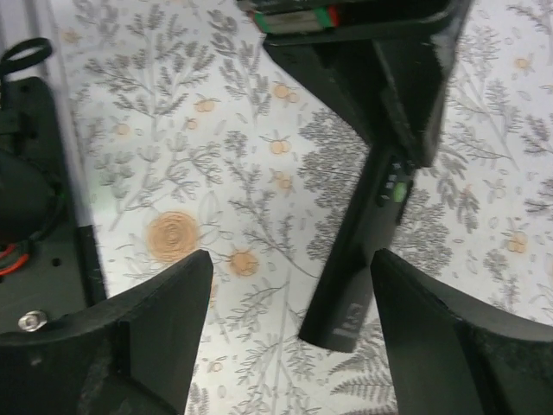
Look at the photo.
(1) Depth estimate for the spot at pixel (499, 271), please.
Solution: around 26.7 cm
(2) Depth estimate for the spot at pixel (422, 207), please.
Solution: around 27.9 cm
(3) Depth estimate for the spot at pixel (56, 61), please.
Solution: around 31.4 cm
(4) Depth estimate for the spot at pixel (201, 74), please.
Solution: around 30.8 cm
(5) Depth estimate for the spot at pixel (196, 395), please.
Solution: around 25.6 cm
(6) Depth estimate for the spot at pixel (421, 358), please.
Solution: around 8.5 cm
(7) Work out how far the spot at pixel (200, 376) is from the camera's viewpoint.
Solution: around 25.9 cm
